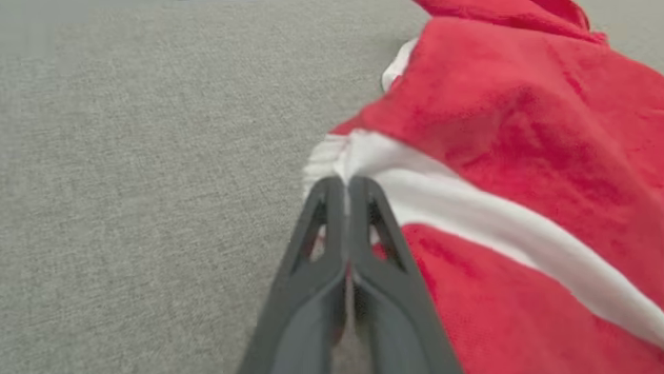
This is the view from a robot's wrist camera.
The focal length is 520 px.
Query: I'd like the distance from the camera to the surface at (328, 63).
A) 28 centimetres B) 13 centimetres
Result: A
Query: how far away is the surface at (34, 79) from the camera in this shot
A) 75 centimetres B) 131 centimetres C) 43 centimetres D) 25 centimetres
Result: D
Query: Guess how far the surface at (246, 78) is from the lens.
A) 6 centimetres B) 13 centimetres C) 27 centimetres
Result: C
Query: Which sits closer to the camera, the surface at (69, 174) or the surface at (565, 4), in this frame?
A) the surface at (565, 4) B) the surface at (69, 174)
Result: B
